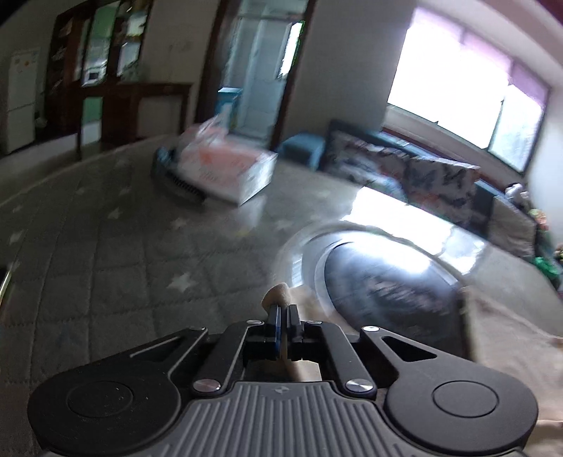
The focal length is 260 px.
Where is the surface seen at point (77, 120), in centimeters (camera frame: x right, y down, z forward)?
(-222.2, -140.0, 195.7)

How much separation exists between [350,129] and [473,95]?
1.697 meters

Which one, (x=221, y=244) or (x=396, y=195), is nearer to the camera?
(x=221, y=244)

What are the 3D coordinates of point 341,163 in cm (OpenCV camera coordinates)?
(40.8, -56.0, 164.2)

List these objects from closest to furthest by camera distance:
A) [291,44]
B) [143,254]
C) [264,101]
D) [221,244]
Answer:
[143,254], [221,244], [291,44], [264,101]

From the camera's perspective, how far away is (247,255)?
27.4 cm

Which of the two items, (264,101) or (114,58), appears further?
(264,101)

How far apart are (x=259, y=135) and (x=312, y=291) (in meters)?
3.841

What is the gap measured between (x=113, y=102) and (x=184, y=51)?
851 millimetres

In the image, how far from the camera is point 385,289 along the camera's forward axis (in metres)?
0.282

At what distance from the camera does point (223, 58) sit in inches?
73.10

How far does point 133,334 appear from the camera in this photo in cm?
16.4

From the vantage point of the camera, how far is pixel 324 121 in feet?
6.146

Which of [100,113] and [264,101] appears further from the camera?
[264,101]

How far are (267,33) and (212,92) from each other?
2.013 metres

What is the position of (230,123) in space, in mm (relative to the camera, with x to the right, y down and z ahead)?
(-735, -1848, 3530)

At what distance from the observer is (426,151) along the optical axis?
2.051 metres

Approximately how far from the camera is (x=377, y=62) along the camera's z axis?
1.529m

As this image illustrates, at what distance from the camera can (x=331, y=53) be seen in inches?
61.75

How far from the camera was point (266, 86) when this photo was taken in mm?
3391

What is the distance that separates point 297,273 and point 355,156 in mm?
1650

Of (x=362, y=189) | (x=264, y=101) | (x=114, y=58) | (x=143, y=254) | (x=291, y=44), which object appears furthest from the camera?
(x=264, y=101)

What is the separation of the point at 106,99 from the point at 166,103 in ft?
2.383
